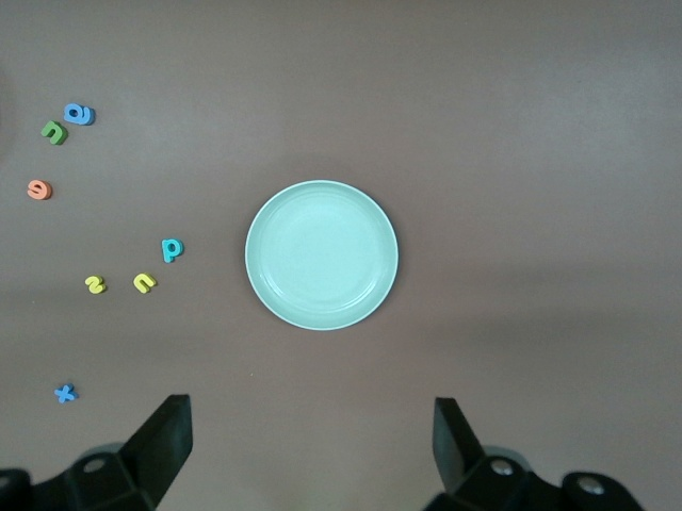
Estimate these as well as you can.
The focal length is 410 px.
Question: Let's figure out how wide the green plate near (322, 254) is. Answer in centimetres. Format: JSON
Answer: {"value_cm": 19.9}

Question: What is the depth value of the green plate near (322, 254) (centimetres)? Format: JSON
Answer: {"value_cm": 55.6}

